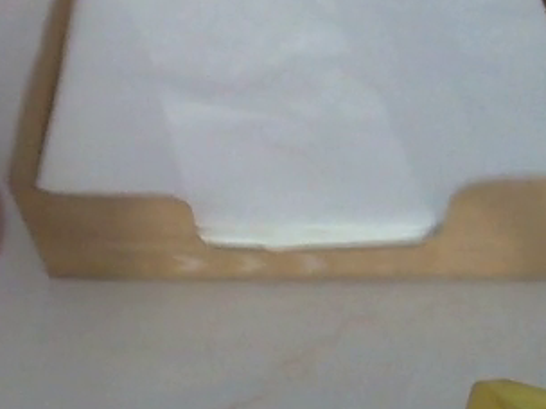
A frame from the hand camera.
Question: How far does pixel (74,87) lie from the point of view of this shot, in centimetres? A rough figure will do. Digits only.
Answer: 26

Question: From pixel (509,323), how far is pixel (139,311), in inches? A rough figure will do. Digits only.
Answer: 5

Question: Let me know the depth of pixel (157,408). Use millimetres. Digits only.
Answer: 235

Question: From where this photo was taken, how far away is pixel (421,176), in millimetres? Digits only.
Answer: 243

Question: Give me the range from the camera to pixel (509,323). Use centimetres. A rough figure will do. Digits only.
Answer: 25

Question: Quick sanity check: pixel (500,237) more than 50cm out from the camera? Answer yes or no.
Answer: No

